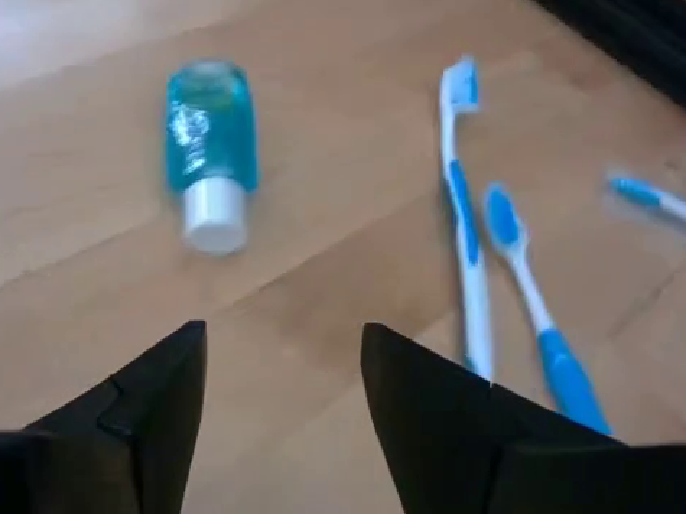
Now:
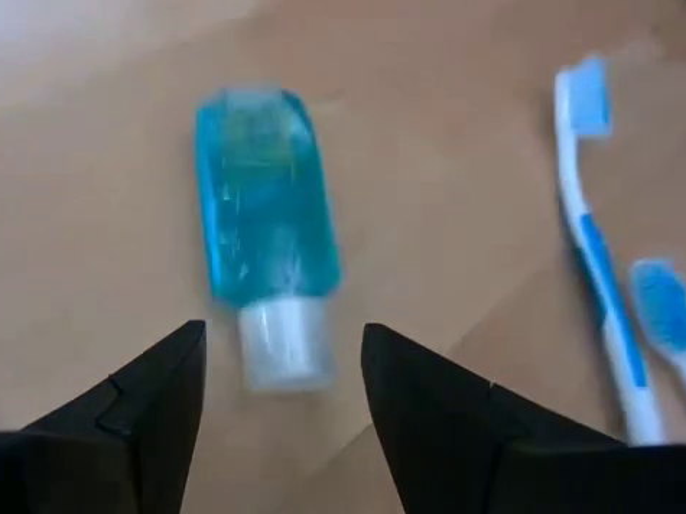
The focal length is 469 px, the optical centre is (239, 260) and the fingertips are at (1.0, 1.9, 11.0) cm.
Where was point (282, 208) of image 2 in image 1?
[220, 132]
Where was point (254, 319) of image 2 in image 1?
[191, 194]
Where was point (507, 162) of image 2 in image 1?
[401, 127]
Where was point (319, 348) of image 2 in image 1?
[238, 213]
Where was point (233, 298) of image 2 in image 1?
[180, 185]
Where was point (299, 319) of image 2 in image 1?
[222, 192]
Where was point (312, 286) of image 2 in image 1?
[235, 175]
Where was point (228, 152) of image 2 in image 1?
[188, 99]
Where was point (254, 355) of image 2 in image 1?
[190, 217]
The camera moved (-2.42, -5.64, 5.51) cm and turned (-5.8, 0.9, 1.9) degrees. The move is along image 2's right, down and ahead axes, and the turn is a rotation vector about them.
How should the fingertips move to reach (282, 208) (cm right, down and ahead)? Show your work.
In image 1: (220, 132)
Lens distortion: small
Without the rotation = (220, 132) rotated by (5.8, -0.9, -1.9) degrees = (207, 80)
Parallax in y = 80 - 208 = -128 px
Pixels from centre = 80 - 260 = -180 px
Depth = (focal length × move down - pixels from centre × move ahead) / parallax = (469 × (-5.64) - (-180) × 5.51) / (-128) = (-2645.16 - (-991.8)) / (-128) = -1653.36 / (-128) = 12.9 cm
Right of the camera = (x - centre x) × depth / focal length = (282 - 239) × 12.9 / 469 = 1.2 cm
Down from the camera = (y - centre y) × depth / focal length = (208 - 260) × 12.9 / 469 = -1.4 cm
From the fingertips = (right, down, depth) - fingertips = (1.2, -1.4, 12.9) - (1.0, 1.9, 11.0) = (0.2, -3.3, 1.9) cm
Between the fingers? no
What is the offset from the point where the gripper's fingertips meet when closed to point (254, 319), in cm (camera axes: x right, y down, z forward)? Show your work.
In image 1: (191, 194)
Lens distortion: small
Without the rotation = (191, 194) rotated by (5.8, -0.9, -1.9) degrees = (180, 146)
Parallax in y = 146 - 319 = -173 px
Pixels from centre = 146 - 260 = -114 px
Depth = (focal length × move down - pixels from centre × move ahead) / parallax = (469 × (-5.64) - (-114) × 5.51) / (-173) = (-2645.16 - (-628.14)) / (-173) = -2017.02 / (-173) = 11.7 cm
Right of the camera = (x - centre x) × depth / focal length = (254 - 239) × 11.7 / 469 = 0.4 cm
Down from the camera = (y - centre y) × depth / focal length = (319 - 260) × 11.7 / 469 = 1.5 cm
From the fingertips = (right, down, depth) - fingertips = (0.4, 1.5, 11.7) - (1.0, 1.9, 11.0) = (-0.6, -0.4, 0.7) cm
Between the fingers? maybe
